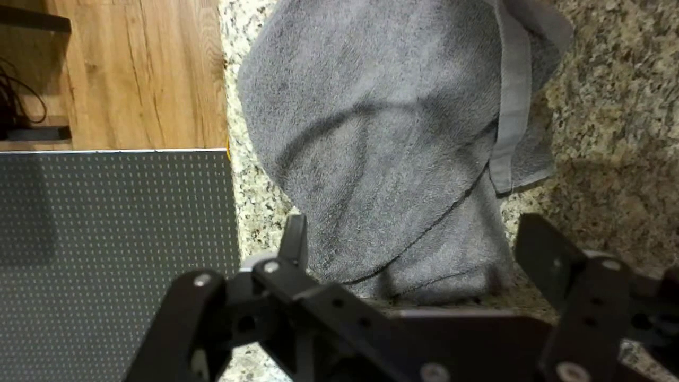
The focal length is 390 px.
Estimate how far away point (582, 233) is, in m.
0.437
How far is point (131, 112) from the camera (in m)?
1.241
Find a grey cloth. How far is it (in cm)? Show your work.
Pixel: (380, 85)
Edge pixels: (256, 151), (548, 151)
Size in pixels = 548 - 256 = 292 px
Actual size ≈ 27.8 cm
Distance from the camera = focal length · actual size / size in pixels = 390 · 27.8 / 292 = 37.1 cm
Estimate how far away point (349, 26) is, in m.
0.372
